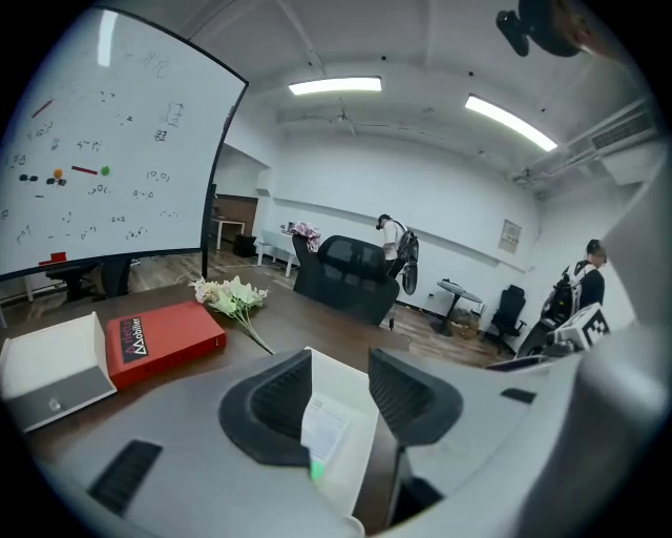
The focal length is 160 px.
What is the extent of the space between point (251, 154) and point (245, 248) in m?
1.964

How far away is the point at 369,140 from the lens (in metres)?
2.524

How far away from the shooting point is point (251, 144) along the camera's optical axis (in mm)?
2373

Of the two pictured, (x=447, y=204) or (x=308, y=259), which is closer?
(x=308, y=259)

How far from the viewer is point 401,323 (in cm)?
225.4

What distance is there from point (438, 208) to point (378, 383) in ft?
10.057

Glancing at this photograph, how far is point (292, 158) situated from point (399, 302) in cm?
381.2

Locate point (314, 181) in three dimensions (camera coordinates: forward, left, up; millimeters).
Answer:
(2961, 496, 1803)

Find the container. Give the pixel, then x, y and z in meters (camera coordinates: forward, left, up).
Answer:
(352, 394), at (0.257, -0.026, -0.239)

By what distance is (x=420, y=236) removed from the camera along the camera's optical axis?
2.606 m

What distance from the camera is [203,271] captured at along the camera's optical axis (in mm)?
674

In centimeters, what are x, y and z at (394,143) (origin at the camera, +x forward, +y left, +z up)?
(240.4, -103.2, 235.7)

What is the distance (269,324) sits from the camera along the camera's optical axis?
420 mm

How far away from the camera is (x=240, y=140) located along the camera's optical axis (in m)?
2.144

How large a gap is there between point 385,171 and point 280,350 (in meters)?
3.116

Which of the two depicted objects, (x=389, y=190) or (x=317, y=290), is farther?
(x=389, y=190)

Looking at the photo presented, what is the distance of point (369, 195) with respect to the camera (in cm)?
270.4

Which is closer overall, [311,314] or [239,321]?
[239,321]
